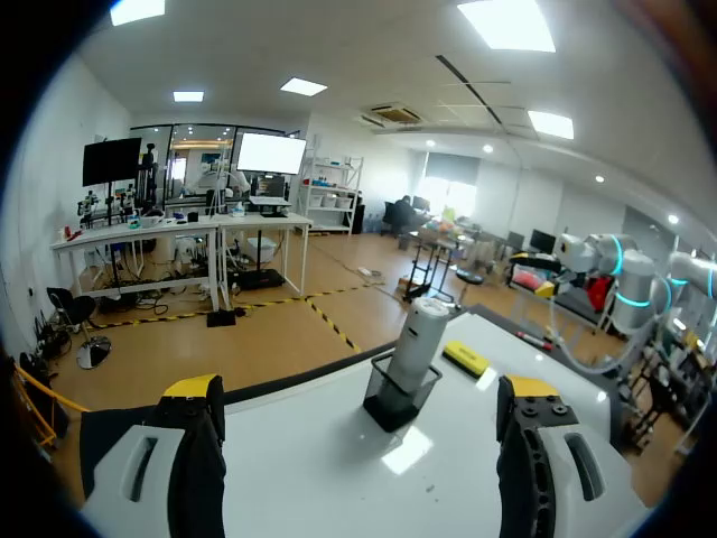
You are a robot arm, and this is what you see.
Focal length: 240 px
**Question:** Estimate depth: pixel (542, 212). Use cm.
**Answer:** 352.7

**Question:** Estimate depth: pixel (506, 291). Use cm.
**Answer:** 359.0

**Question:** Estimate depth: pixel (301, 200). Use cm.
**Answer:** 447.6

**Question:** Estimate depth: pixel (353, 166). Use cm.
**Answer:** 486.1

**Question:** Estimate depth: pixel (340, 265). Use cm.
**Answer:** 328.5

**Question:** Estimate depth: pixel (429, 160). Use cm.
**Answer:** 507.9

